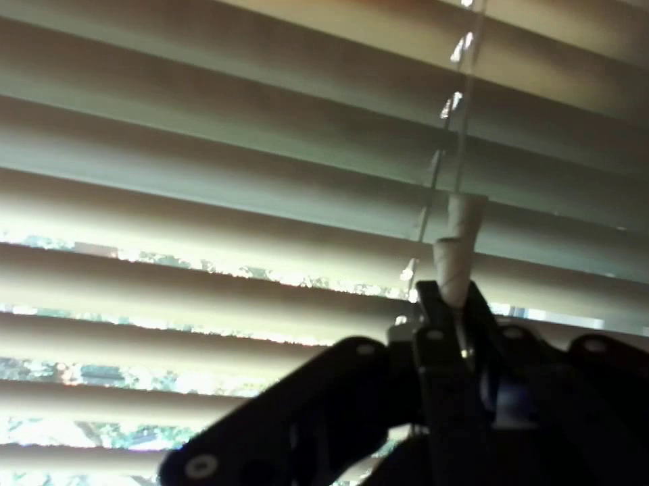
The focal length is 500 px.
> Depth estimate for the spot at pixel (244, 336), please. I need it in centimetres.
16.3
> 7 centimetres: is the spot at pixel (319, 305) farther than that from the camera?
Yes.
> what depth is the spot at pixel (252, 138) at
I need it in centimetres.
15.1
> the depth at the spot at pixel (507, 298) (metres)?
0.176
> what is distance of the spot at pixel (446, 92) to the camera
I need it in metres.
0.158
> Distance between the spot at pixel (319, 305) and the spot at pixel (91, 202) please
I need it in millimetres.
74
